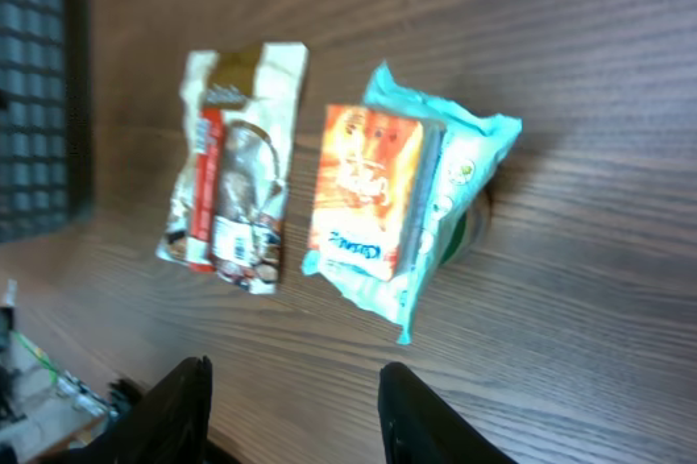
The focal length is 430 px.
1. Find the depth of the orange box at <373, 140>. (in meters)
~0.192 m.
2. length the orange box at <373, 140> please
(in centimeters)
~7.2 cm.
